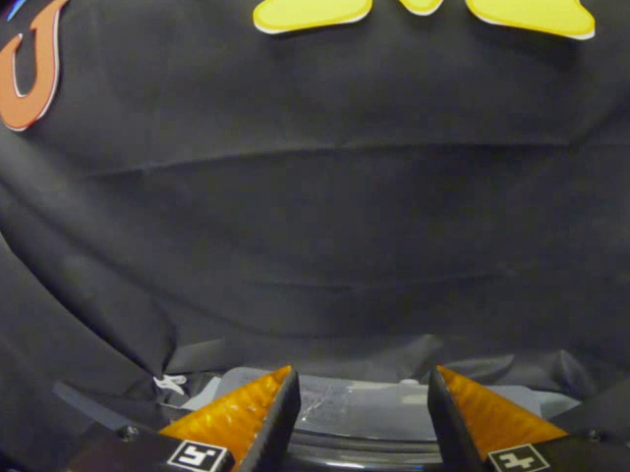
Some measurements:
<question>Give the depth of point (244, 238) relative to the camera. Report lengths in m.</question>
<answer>roughly 0.490 meters</answer>
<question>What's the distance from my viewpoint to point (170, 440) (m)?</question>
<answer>roughly 0.073 meters</answer>
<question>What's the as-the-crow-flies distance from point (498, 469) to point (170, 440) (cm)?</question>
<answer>roughly 10.1 centimeters</answer>
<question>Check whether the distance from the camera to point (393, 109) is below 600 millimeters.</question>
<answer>yes</answer>
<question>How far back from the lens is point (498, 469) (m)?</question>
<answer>roughly 0.051 meters</answer>
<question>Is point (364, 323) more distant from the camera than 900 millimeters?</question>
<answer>no</answer>
